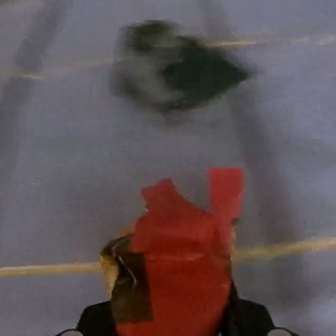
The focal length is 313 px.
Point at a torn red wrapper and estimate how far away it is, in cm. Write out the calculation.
Location: (181, 277)
Edge pixels: (110, 297), (224, 310)
Size in the image = √((224 − 110)² + (310 − 297)²) = 115 px
True size ≈ 3.6 cm
Distance from the camera = focal length × true size / size in the image = 313 × 3.6 / 115 = 9.8 cm
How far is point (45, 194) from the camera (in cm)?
16.4
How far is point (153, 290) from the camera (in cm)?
9.1
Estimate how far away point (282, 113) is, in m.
0.166
